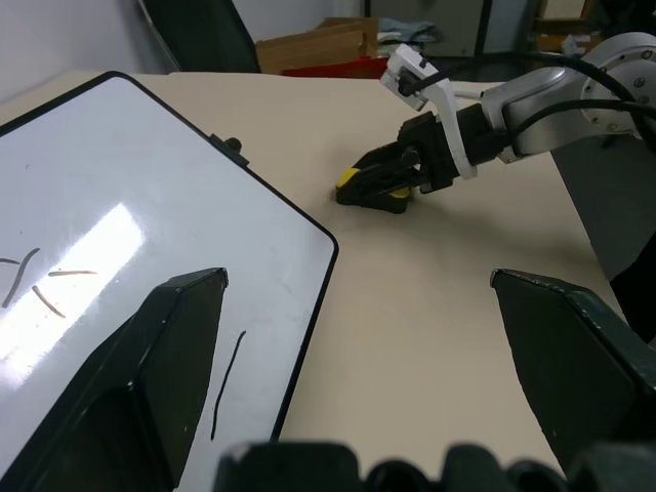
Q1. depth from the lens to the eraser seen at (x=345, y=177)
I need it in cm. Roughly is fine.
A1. The depth is 38 cm.

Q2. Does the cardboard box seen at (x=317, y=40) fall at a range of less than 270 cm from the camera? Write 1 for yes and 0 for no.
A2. 1

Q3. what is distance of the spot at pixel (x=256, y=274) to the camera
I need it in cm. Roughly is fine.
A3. Depth: 25 cm.

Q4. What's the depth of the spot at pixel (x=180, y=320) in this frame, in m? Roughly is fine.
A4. That's 0.07 m.

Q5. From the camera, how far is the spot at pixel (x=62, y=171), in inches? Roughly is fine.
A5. 8 in or so.

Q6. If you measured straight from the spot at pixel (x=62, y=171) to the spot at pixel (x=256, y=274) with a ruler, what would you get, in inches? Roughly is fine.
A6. It comes to 5 in.

